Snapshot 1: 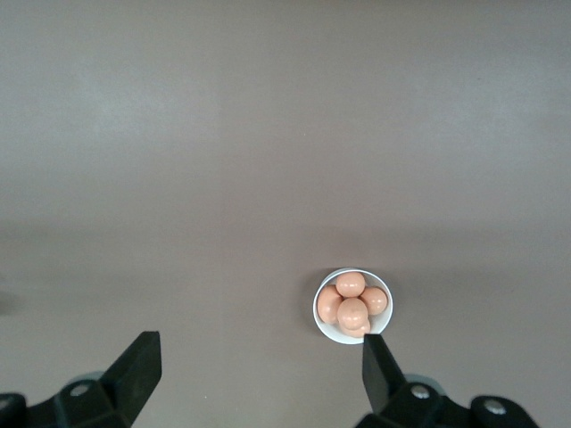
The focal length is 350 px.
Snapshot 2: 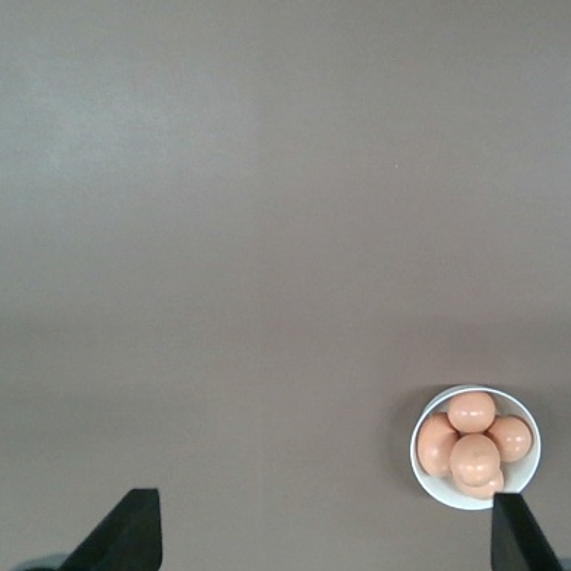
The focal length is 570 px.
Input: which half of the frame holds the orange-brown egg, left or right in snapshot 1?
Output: right
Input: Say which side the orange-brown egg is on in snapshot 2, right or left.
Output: right
